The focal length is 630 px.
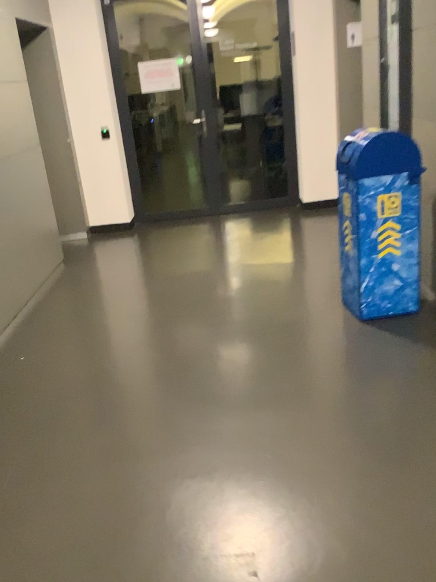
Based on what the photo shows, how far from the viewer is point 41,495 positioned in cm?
242

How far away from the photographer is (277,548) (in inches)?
78.8

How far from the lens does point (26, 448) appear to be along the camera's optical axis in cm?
277

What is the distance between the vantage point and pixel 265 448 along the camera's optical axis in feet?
8.40

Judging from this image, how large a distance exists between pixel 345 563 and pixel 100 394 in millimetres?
1641

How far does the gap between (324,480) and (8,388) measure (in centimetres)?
189

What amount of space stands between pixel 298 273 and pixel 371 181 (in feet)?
4.20

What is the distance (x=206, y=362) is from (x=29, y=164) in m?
2.49

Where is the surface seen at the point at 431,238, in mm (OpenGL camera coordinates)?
(1277, 315, -3771)

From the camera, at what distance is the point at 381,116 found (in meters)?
4.76

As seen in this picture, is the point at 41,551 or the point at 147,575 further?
the point at 41,551

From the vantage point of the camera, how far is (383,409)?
2728 millimetres

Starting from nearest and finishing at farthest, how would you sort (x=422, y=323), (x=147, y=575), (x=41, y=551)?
(x=147, y=575) < (x=41, y=551) < (x=422, y=323)

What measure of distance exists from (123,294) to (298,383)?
1.97 meters

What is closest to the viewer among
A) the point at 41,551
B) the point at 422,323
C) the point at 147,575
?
the point at 147,575

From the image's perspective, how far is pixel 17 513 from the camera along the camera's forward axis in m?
2.33

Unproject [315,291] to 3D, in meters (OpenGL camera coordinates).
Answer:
(0.66, 0.00, -4.25)

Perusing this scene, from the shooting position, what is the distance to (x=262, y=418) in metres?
2.78

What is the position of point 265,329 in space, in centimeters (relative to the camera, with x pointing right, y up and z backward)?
(28, -23, -373)

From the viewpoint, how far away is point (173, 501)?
2.29 m

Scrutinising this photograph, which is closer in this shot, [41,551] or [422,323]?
[41,551]

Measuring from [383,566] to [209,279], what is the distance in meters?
3.07
